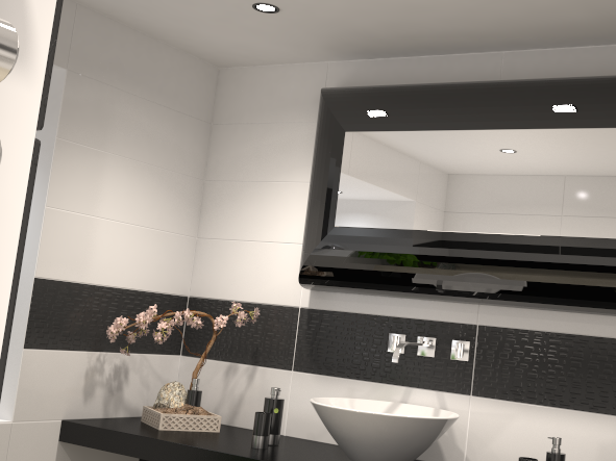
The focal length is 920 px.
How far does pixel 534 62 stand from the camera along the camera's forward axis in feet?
11.9

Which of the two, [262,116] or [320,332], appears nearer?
[320,332]

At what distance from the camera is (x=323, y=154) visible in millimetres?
3853

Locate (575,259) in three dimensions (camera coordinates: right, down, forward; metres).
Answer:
(0.94, 0.10, 3.17)

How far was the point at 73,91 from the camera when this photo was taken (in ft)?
12.6

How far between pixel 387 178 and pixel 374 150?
0.14 metres

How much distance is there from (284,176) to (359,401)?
1132 mm

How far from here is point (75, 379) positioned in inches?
154

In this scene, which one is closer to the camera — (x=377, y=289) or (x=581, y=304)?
(x=581, y=304)

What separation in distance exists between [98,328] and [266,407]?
829 mm

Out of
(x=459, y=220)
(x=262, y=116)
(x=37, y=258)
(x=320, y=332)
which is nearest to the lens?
(x=459, y=220)

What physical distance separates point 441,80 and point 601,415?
59.9 inches

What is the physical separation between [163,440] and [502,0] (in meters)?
2.05

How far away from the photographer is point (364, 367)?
387 centimetres

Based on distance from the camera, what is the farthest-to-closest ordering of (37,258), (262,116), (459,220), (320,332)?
(262,116), (320,332), (37,258), (459,220)

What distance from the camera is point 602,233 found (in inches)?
123

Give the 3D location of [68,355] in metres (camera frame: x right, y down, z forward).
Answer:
(-0.97, 0.51, 3.88)

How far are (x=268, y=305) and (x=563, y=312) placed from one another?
4.52 feet

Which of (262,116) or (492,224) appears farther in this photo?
(262,116)

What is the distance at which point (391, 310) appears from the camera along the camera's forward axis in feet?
12.6

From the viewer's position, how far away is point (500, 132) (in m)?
3.39

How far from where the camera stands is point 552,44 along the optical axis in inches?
140

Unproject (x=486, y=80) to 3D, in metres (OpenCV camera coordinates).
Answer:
(0.73, -0.62, 3.75)
